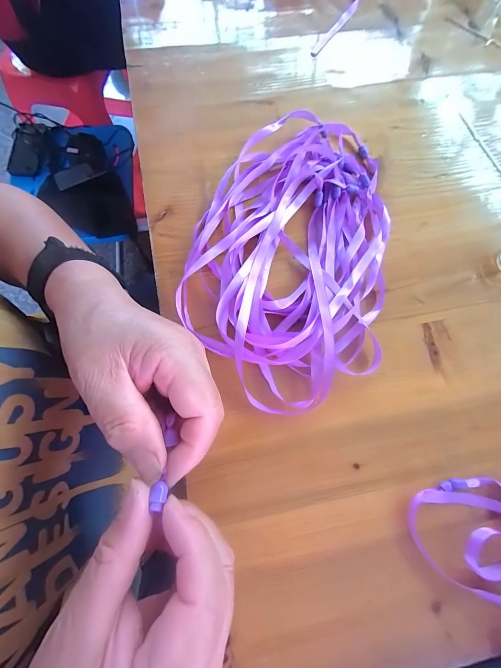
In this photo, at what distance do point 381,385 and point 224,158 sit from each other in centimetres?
31.3

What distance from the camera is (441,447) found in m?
0.247

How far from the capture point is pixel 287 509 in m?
0.232

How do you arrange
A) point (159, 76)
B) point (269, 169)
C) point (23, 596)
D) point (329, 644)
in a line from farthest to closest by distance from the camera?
point (159, 76)
point (269, 169)
point (329, 644)
point (23, 596)

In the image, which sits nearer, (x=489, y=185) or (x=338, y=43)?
(x=489, y=185)

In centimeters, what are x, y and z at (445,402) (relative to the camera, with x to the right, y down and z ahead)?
(18.6, 6.5, 25.8)

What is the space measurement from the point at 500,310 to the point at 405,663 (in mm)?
323

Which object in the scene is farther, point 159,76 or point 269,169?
point 159,76

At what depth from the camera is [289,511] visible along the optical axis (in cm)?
23.1

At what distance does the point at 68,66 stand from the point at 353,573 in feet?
4.015

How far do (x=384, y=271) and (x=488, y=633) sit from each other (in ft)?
1.038

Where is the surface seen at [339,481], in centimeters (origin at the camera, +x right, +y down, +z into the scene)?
(7.8, 12.9, 23.8)

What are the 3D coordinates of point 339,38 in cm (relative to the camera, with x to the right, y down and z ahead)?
(12.6, -41.6, 38.2)

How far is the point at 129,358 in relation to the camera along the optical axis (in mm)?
135

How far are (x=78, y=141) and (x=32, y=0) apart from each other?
291mm

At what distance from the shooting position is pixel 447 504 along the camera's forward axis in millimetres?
236

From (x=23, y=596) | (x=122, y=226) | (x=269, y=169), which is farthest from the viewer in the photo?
(x=122, y=226)

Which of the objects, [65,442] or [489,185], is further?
[489,185]

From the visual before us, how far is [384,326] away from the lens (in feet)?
0.910

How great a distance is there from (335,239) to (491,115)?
0.957 feet

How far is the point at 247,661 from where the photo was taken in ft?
0.670

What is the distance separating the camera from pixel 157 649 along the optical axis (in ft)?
0.312

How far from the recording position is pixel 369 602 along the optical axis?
0.712ft
